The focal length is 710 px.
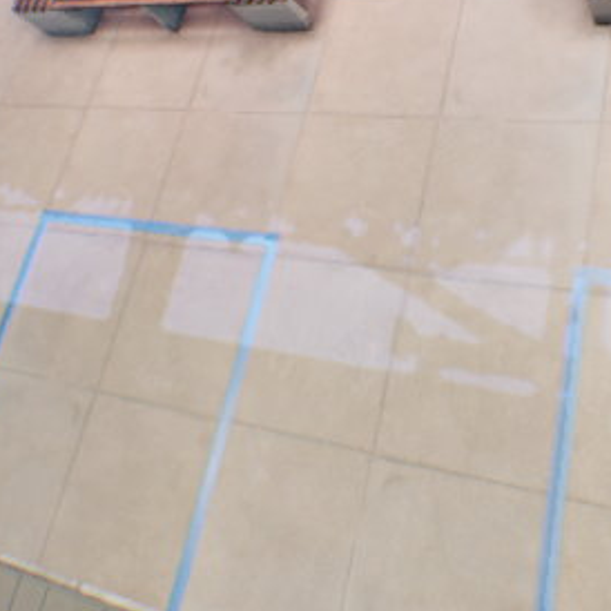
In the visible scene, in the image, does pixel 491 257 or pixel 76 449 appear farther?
pixel 76 449

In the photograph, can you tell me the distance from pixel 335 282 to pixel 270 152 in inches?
64.2

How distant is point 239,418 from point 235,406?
0.11 metres

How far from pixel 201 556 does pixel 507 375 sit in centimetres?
298

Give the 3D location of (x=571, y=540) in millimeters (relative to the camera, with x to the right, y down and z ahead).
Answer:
(1924, 1636, 5290)

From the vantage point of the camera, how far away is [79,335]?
802 cm

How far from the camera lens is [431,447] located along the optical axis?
234 inches

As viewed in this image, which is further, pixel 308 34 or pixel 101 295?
pixel 101 295

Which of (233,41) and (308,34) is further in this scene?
(233,41)

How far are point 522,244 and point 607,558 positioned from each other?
7.71 feet

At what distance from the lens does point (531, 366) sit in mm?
5628

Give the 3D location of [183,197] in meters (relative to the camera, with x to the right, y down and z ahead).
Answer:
(-1.23, -1.18, 7.77)

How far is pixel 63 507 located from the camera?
25.0 ft

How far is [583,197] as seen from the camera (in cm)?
563

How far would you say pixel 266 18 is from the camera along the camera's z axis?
7.40m

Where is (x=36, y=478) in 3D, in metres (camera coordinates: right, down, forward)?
(-2.42, 1.50, 7.85)

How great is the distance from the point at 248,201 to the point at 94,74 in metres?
3.09

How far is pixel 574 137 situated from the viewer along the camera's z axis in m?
5.76

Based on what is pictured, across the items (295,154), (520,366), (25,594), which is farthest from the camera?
(25,594)

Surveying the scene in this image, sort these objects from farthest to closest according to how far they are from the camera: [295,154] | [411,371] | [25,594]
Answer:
[25,594] > [295,154] > [411,371]

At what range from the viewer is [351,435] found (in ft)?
20.7

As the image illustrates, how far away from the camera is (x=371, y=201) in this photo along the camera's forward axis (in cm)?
664

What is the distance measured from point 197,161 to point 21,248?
234 cm
